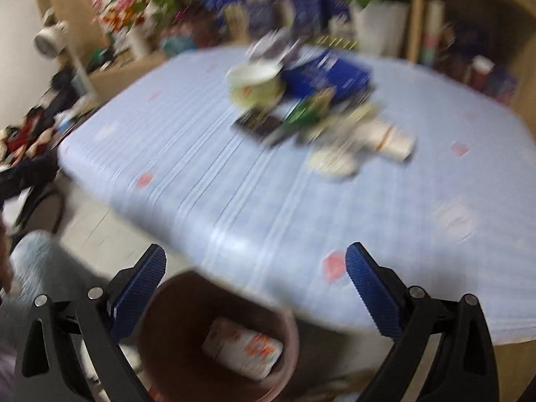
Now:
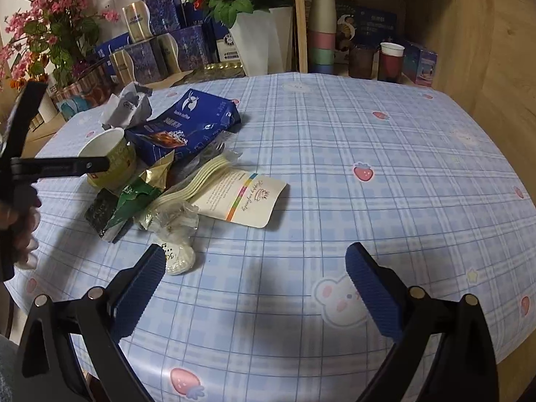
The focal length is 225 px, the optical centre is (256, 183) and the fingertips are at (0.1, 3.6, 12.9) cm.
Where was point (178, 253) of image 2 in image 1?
[342, 163]
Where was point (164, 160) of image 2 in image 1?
[326, 95]
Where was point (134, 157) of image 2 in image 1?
[285, 88]
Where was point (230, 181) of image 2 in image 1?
[377, 124]
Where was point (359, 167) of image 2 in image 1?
[456, 145]
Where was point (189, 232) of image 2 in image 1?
[354, 150]
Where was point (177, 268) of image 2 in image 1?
[340, 174]
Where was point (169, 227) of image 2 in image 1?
[340, 143]
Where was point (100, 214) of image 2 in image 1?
[255, 125]
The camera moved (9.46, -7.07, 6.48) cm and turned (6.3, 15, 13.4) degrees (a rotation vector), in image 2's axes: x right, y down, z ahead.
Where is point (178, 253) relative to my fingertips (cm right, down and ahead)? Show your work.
Match in image 1: (342, 163)
Lens distortion: too large to triangulate
Estimated depth ≈ 17.9 cm
Right of the camera ≈ -6.8 cm
Down from the camera ≈ 6.0 cm
From the fingertips = (right, down, depth) − fingertips = (-6.8, 6.0, 17.9) − (0.1, 3.6, 12.9) = (-6.9, 2.4, 5.0) cm
If I closed now, would that point be between the fingertips? no
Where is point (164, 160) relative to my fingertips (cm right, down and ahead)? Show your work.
Match in image 1: (326, 95)
Lens distortion: too large to triangulate
Estimated depth ≈ 23.8 cm
Right of the camera ≈ -10.5 cm
Down from the camera ≈ -2.6 cm
From the fingertips = (right, down, depth) − fingertips = (-10.5, -2.6, 23.8) − (0.1, 3.6, 12.9) = (-10.6, -6.2, 10.9) cm
If I closed now, would that point be between the fingertips? no
